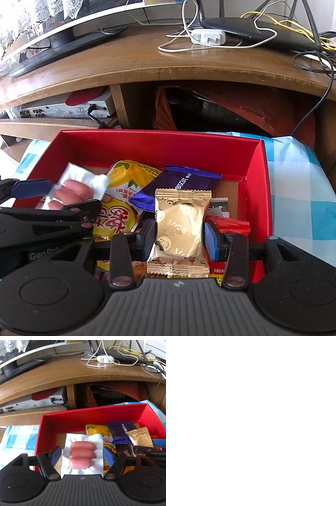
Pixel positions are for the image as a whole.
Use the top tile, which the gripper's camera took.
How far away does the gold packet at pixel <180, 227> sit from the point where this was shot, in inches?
5.4 in.

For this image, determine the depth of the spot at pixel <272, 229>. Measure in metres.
Roughly 0.132 m.

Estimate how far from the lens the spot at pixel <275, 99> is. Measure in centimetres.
Somewhere near 29.3 cm.

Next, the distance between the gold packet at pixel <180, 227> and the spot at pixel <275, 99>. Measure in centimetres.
Somewhere around 29.4 cm.

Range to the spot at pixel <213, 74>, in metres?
Approximately 0.201 m.

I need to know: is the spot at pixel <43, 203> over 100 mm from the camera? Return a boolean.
true

